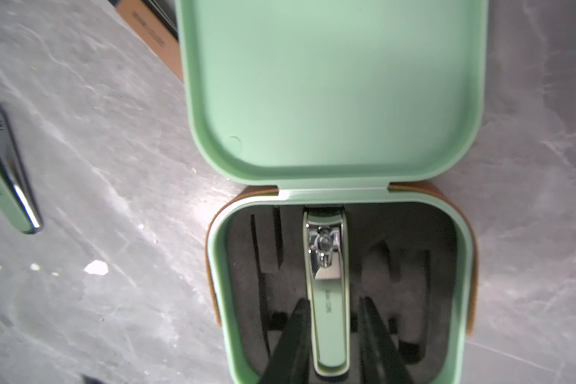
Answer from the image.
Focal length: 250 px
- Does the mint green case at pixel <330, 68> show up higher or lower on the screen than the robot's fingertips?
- higher
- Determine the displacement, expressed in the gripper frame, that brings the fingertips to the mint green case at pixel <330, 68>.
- right: 0.2 centimetres / up: 7.8 centimetres / forward: 3.4 centimetres
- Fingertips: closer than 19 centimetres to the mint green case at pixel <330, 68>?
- yes
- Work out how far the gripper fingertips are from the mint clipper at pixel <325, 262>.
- about 1.9 centimetres
